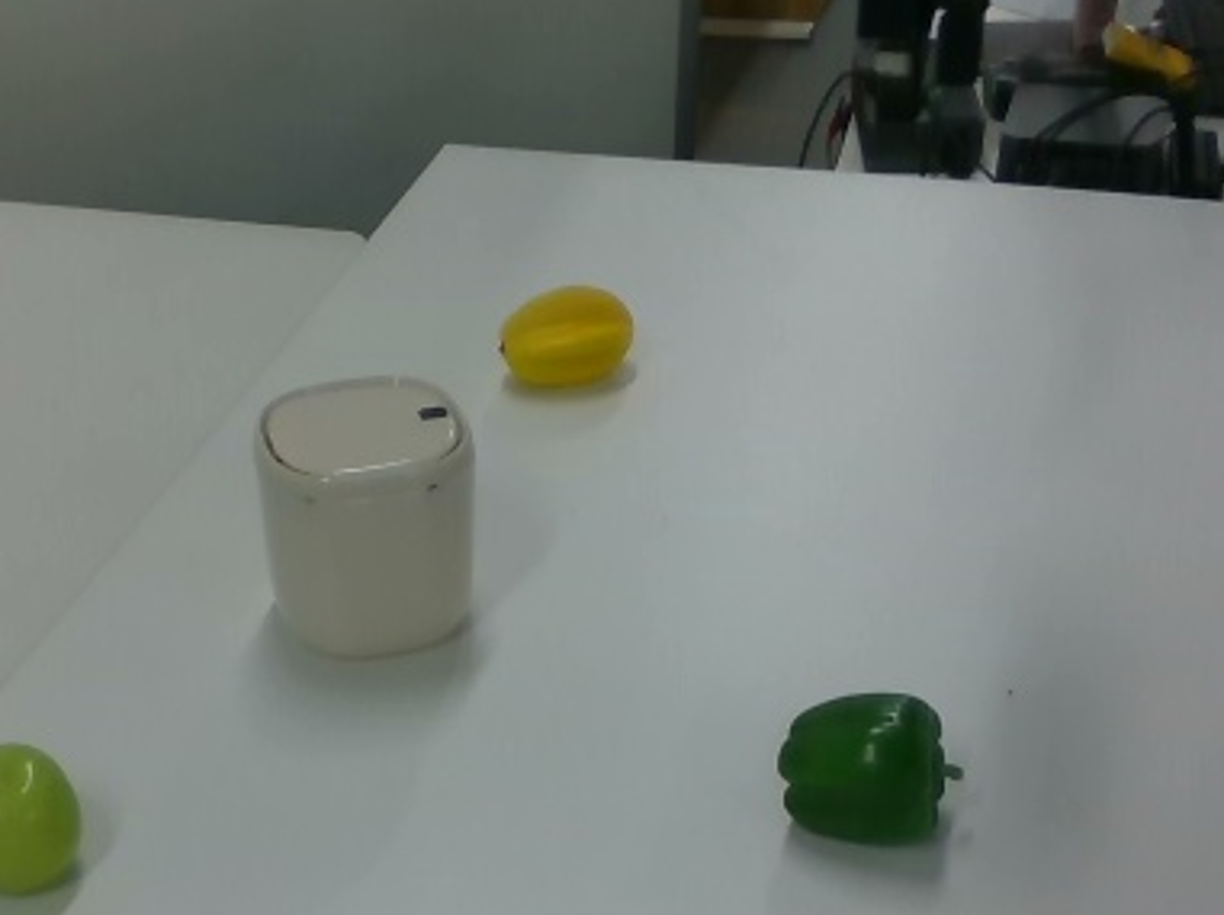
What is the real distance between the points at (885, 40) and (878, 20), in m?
0.025
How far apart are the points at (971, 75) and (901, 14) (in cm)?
12.2
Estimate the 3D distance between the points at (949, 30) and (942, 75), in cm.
2.4
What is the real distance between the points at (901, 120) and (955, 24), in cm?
9.0
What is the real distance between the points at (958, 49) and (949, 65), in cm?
1.0
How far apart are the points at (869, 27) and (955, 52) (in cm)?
11.4
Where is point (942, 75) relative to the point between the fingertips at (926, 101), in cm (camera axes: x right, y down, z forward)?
1.8, -2.3, 2.9
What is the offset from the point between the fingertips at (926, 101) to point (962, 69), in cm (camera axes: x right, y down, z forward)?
2.6, -2.4, 2.1
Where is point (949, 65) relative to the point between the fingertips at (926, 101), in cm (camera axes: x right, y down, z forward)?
2.0, -2.7, 2.4
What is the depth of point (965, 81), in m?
1.085
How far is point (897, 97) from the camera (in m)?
1.018
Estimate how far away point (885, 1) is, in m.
1.010
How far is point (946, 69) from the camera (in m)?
1.088
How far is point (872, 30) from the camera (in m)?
0.993
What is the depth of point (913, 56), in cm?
101.0
